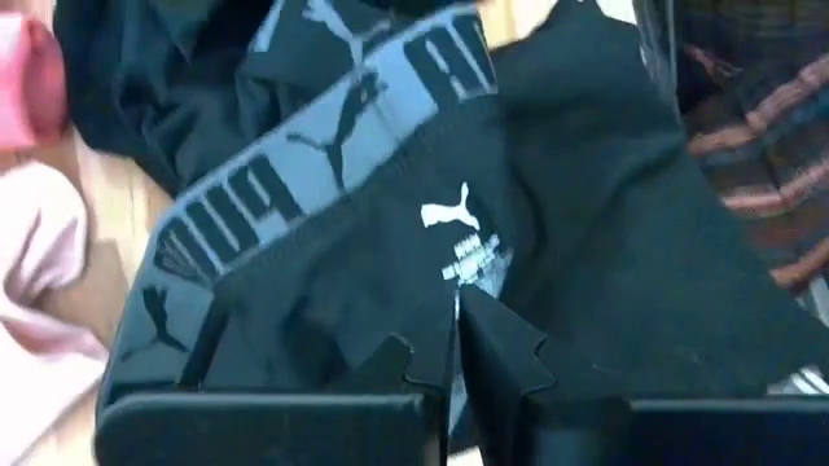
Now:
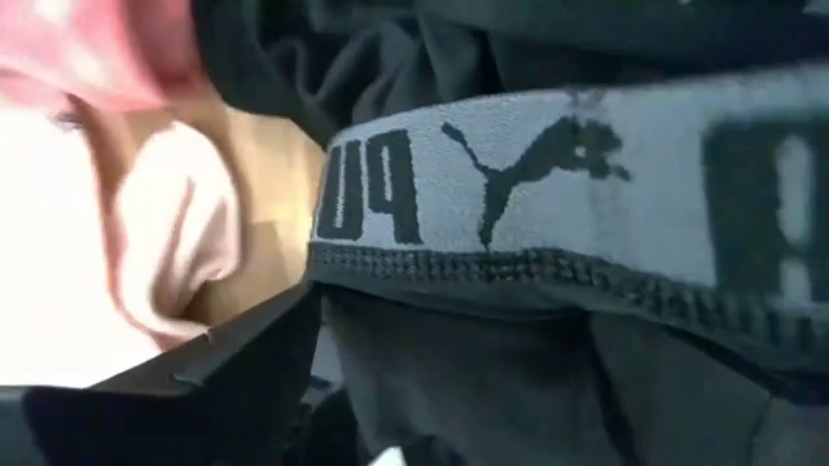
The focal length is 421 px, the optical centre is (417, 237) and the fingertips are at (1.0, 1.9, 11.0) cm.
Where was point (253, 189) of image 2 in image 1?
[97, 214]
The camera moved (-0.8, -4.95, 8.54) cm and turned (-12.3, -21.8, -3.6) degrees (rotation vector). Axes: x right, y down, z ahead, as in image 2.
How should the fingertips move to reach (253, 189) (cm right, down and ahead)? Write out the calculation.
Same point in image 1: (97, 214)
Lens distortion: small
Without the rotation = (97, 214) rotated by (12.3, 21.8, 3.6) degrees = (299, 120)
Parallax in y = 120 − 189 = -69 px
Pixels from centre = 120 − 237 = -117 px
Depth = (focal length × move down − pixels from centre × move ahead) / parallax = (421 × (-4.95) − (-117) × 8.54) / (-69) = (-2083.95 − (-999.18)) / (-69) = -1084.77 / (-69) = 15.7 cm
Right of the camera = (x − centre x) × depth / focal length = (253 − 417) × 15.7 / 421 = -6.1 cm
Down from the camera = (y − centre y) × depth / focal length = (189 − 237) × 15.7 / 421 = -1.8 cm
From the fingertips = (right, down, depth) − fingertips = (-6.1, -1.8, 15.7) − (1.0, 1.9, 11.0) = (-7.1, -3.7, 4.7) cm
Would closing now pinch that exact spot? no
